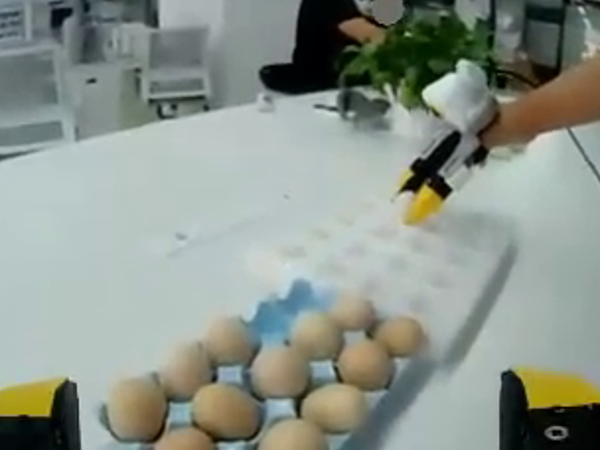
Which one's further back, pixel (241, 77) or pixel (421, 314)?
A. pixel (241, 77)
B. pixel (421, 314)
A.
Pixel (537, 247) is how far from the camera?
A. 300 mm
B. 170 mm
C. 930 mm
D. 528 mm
D.
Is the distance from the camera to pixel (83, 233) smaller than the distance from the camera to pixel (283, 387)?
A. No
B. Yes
A.
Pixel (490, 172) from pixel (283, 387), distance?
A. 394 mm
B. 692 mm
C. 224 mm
B.
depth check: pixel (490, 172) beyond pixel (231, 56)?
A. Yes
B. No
B.
